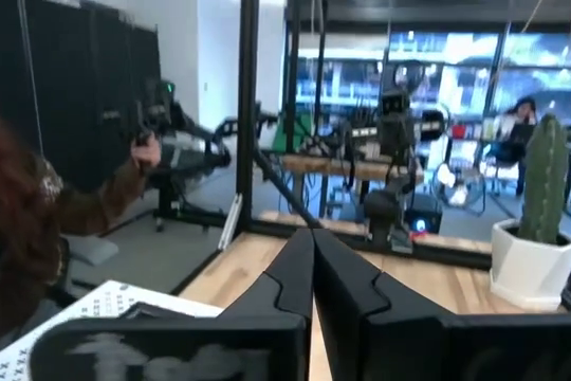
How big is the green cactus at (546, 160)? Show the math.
True size ~ 24.2 cm
Opposite edges: (539, 241), (551, 114)
Size in pixels = sqrt((551 - 539)**2 + (241 - 114)**2) = 128 px
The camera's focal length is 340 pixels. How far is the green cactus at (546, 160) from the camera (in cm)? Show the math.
Distance from the camera = focal length * true size / size in pixels = 340 * 24.2 / 128 = 64.3 cm
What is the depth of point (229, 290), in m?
0.675
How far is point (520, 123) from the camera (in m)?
4.133
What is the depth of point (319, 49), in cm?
376.9
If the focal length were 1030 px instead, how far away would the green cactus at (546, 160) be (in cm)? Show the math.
Distance from the camera = focal length * true size / size in pixels = 1030 * 24.2 / 128 = 194.7 cm
